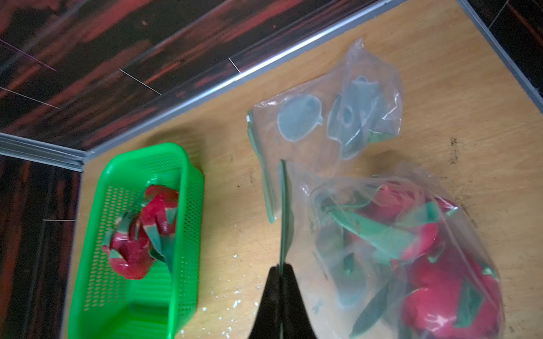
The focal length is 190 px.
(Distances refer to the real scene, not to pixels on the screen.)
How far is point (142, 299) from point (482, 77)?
2.623 ft

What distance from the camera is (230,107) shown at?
501 mm

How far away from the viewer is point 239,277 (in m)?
0.381

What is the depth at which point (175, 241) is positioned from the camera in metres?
0.337

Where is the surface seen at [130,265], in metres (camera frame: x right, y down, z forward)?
(-0.292, 0.184, 0.383)

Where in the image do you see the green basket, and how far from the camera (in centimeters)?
[193,220], 40.3 centimeters

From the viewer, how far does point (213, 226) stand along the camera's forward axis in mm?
429

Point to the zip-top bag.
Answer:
(323, 182)

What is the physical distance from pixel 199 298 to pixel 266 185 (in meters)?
0.262

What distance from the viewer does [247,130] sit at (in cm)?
46.1

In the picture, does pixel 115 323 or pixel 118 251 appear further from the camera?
pixel 115 323

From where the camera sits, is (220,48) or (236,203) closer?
(236,203)

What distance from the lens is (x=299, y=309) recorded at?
2.64 inches

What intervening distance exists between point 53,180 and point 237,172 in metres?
0.688

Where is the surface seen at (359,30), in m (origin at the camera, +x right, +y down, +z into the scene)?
(0.190, -0.289, 0.426)

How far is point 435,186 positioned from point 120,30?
2.072ft

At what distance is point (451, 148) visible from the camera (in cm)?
31.5

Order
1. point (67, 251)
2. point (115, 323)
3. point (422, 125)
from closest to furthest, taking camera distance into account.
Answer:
point (422, 125) < point (115, 323) < point (67, 251)

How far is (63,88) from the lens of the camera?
456 millimetres
